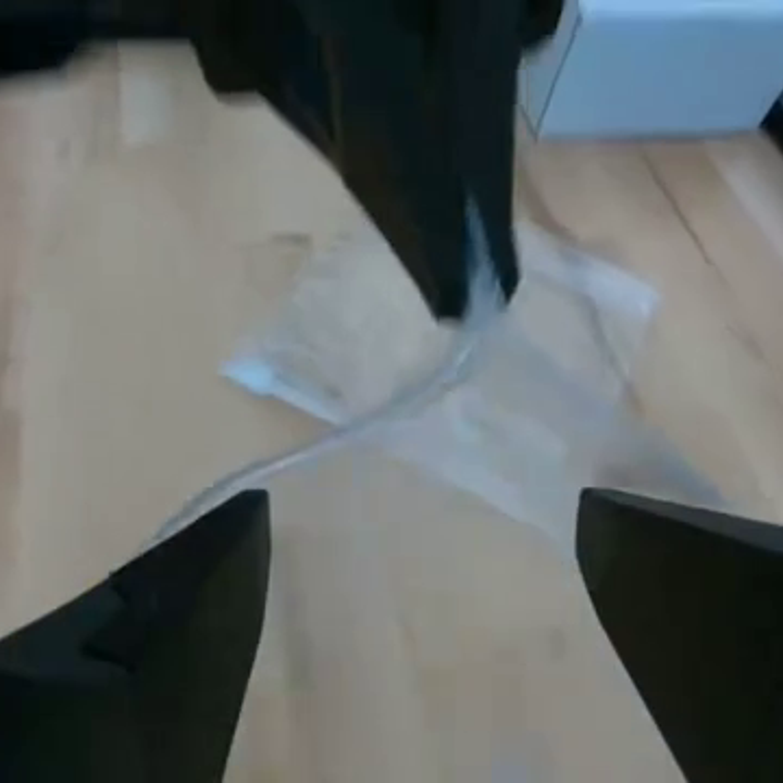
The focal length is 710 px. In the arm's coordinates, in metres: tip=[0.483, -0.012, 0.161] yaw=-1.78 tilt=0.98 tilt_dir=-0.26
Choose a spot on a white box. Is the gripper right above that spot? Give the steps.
White box: pixel (653, 66)
Spot straight below the gripper: (349, 723)
Error right in the image ≈ 0.165 m
Error up in the image ≈ 0.336 m
Image right, in the arm's axes = (cos(yaw), sin(yaw)) = (cos(-1.78), sin(-1.78)) = (-0.208, -0.978)
Image up, in the arm's axes = (-sin(yaw), cos(yaw)) = (0.978, -0.208)
Move = error right × image right + error up × image up = 0.165 × (-0.208, -0.978) + 0.336 × (0.978, -0.208) = (0.294, -0.231) m
New position = tip + move = (0.483, -0.012) + (0.294, -0.231) = (0.777, -0.243) m
Distance to move = √(0.294² + (-0.231)²) = 0.374 m
Lined up (within 0.02 m)? 0.374 ≥ 0.02, so no
